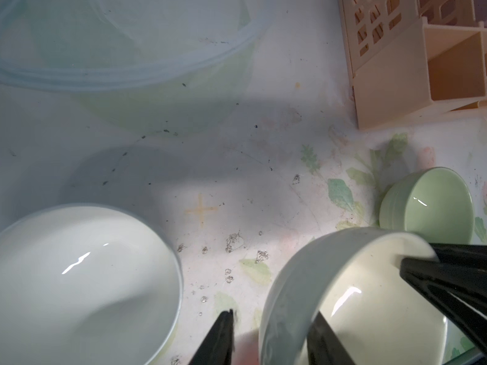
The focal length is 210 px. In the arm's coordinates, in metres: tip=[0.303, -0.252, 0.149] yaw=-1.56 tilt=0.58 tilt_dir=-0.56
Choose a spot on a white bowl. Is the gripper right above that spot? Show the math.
White bowl: at (83, 277)
Spot straight below the gripper: (270, 312)
Offset right in the picture ~ -0.124 m
Offset up in the picture ~ -0.012 m (as if seen from straight overhead; perspective puts the point's pixel above the landing spot)
Picture right, in the arm's axes = (cos(yaw), sin(yaw)) = (cos(-1.56), sin(-1.56)) = (0.011, -1.000)
Picture up, in the arm's axes = (-sin(yaw), cos(yaw)) = (1.000, 0.011)
Move = offset right * picture right + offset up * picture up = -0.124 * (0.011, -1.000) + (-0.012) * (1.000, 0.011) = (-0.013, 0.124) m
Goal = tip + move = (0.303, -0.252) + (-0.013, 0.124) = (0.290, -0.128) m
Length of the move = sqrt((-0.013)**2 + 0.124**2) = 0.125 m
Lined up (within 0.02 m)? 0.125 >= 0.02, so no
